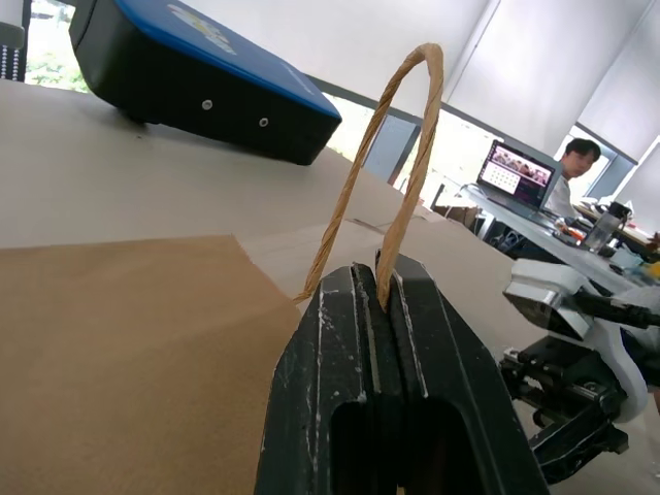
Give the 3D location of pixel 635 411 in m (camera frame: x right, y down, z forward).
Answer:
(0.169, 0.091, 0.222)

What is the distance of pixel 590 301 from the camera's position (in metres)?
0.215

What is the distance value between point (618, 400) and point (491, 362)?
0.218 m

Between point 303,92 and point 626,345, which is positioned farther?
point 303,92

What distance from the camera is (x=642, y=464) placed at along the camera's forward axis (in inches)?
12.96

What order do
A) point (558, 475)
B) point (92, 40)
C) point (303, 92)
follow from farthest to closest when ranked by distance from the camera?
point (303, 92) > point (92, 40) > point (558, 475)

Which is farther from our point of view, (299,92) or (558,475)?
(299,92)

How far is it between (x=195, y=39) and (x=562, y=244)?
1.238m

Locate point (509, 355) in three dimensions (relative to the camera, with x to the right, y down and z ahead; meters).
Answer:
(0.114, 0.068, 0.257)

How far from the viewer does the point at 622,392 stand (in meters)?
0.224

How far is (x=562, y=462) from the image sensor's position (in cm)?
20.2

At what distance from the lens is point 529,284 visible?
231 mm

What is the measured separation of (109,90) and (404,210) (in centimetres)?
46.7

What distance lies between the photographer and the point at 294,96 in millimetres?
551

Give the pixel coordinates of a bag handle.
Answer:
[417, 177]

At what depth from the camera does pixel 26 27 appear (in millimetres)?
666

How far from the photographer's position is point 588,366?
0.747ft

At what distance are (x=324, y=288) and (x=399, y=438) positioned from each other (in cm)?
2.8
